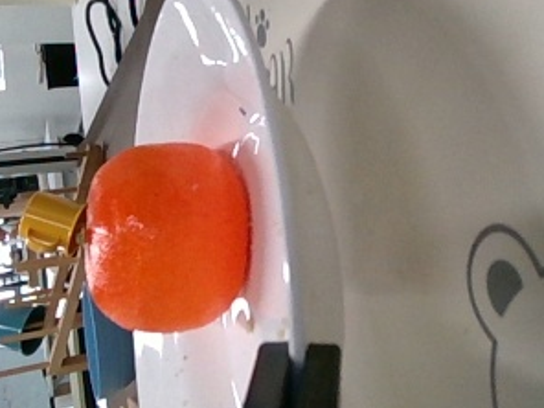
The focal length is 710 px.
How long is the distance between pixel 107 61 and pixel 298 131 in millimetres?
779

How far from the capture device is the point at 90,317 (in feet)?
2.648

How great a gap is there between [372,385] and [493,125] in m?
0.131

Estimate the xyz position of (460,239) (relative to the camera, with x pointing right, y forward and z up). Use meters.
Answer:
(0.057, 0.212, -0.011)

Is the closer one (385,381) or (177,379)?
(385,381)

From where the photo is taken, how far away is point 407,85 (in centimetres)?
23.0

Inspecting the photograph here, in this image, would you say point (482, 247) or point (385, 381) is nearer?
point (482, 247)

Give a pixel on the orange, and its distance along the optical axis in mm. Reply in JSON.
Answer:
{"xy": [166, 234], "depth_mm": 246}

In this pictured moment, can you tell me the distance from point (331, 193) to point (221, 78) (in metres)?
0.069

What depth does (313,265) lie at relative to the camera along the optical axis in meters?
0.168

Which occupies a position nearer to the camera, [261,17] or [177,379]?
[177,379]

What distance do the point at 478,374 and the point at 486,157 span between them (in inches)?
2.59

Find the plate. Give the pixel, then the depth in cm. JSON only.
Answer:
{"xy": [294, 168], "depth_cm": 17.4}

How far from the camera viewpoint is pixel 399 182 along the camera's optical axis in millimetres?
242

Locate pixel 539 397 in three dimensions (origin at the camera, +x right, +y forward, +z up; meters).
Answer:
(0.071, 0.187, -0.051)

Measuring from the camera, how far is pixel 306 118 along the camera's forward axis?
0.313 m

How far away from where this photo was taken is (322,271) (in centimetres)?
17.5

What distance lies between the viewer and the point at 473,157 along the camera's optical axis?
20.1 centimetres

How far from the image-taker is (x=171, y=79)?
0.295 meters
